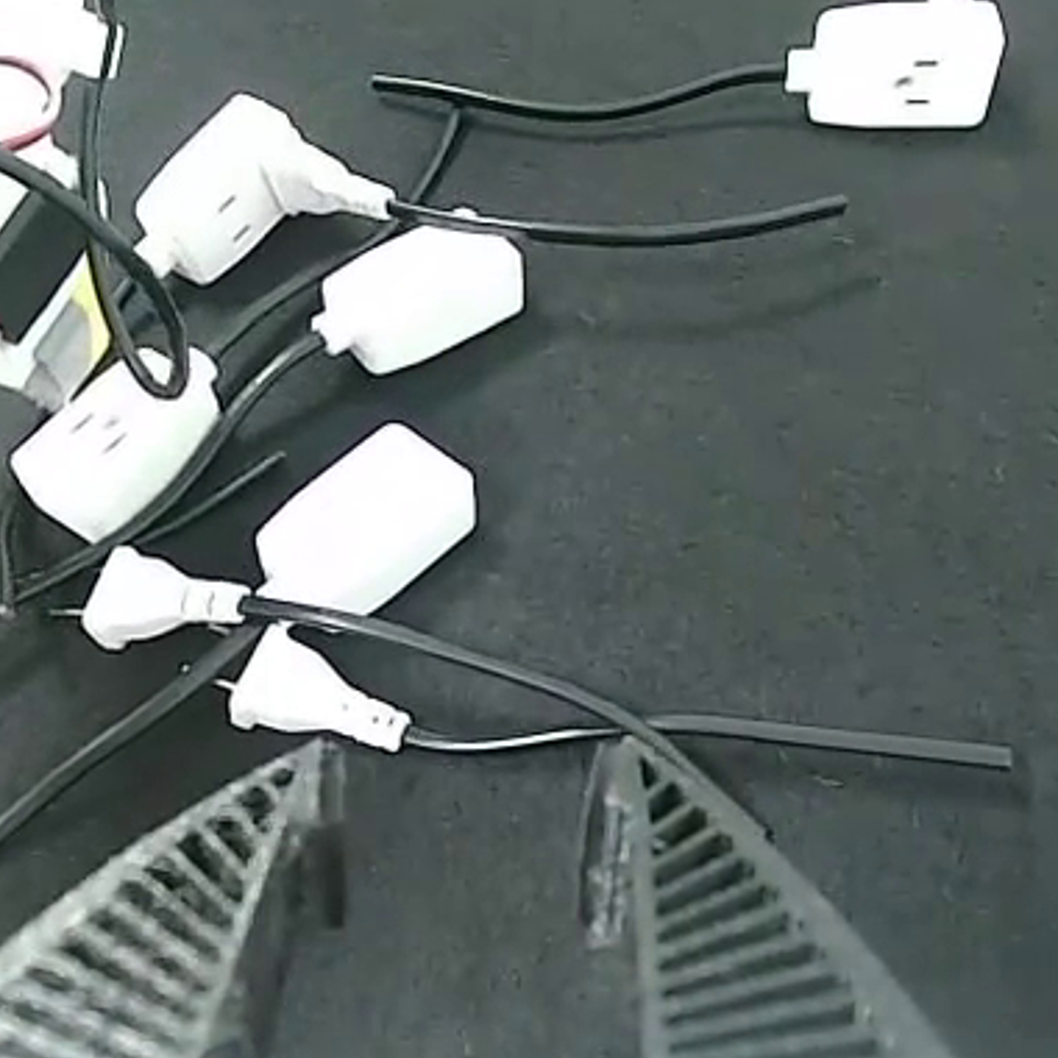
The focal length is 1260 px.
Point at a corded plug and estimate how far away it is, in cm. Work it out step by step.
Pixel: (892, 62)
Endpoints: (814, 47), (1003, 47)
Size in the image = 1003 - 814 = 189 px
Physical size ≈ 5.0 cm
Distance from the camera = focal length · physical size / size in the image = 1260 · 5.0 / 189 = 33.3 cm
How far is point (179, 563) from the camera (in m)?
0.32
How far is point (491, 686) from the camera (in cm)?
28.5
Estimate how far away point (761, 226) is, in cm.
34.4
